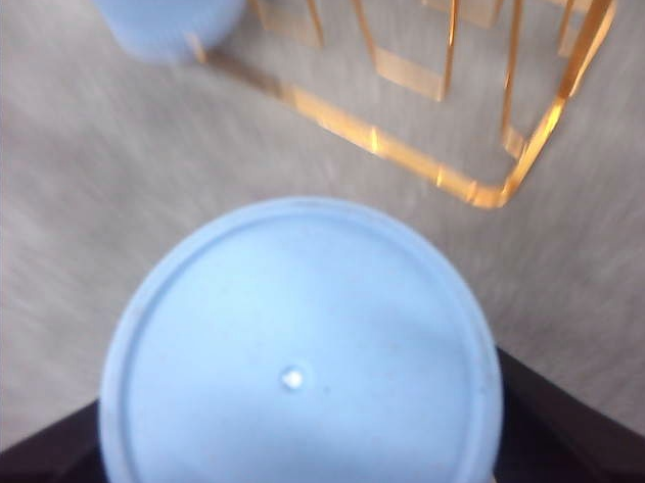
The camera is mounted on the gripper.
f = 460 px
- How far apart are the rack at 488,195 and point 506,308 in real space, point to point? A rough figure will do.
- Estimated: 6 cm.
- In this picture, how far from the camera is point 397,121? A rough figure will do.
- 26 cm or so.
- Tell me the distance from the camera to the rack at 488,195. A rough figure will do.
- Roughly 24 cm from the viewpoint.
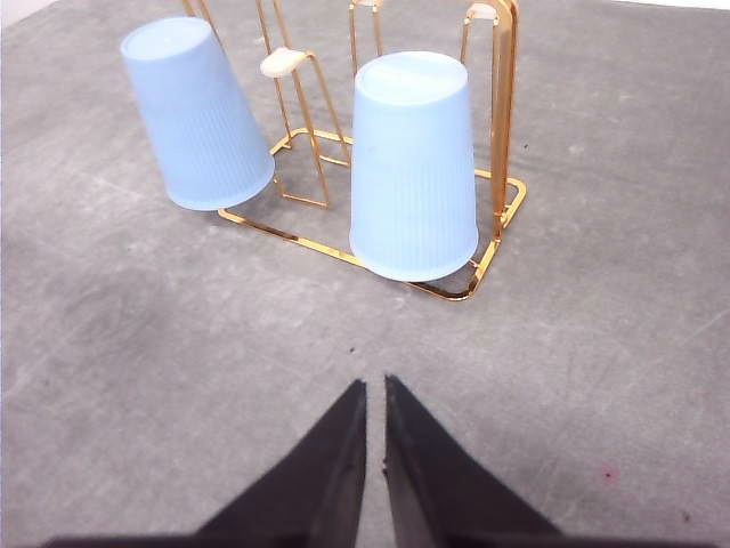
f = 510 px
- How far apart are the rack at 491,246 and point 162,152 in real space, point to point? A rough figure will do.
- Estimated: 24 cm.
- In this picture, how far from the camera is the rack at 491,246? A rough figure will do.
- 37 cm or so.
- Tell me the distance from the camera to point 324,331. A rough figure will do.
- Roughly 34 cm from the viewpoint.
